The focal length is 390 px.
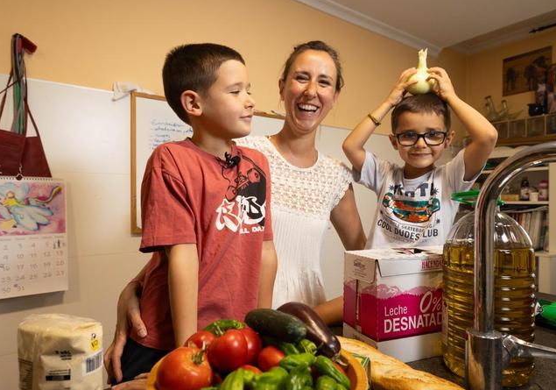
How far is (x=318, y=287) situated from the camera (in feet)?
3.90

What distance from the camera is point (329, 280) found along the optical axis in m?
2.88

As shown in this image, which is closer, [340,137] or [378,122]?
[378,122]

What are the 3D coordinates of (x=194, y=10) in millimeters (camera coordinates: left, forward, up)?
(482, 2224, 1064)

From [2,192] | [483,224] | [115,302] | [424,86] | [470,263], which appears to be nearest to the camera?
[483,224]

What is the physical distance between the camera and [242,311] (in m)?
0.88

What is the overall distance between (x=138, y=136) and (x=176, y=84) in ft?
3.80

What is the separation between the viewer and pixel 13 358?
1.65m

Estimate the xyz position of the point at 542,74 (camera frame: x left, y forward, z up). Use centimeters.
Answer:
(-226, 334, 103)

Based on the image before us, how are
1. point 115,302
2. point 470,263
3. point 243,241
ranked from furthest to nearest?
point 115,302
point 243,241
point 470,263

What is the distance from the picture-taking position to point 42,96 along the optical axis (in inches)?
67.1

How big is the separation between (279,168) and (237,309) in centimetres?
47

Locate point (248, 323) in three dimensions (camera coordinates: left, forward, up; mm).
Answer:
(41, 532, -175)

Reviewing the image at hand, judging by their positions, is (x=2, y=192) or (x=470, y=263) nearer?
(x=470, y=263)

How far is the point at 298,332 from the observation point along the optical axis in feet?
1.57

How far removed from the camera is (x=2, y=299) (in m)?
1.61

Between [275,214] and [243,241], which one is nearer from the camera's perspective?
[243,241]

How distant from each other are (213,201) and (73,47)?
1460 mm

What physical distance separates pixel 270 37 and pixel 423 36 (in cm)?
158

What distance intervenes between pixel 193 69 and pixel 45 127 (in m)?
1.15

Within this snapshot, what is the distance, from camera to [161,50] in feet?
6.87

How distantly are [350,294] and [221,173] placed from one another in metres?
0.38

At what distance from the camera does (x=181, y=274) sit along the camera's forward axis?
74 cm
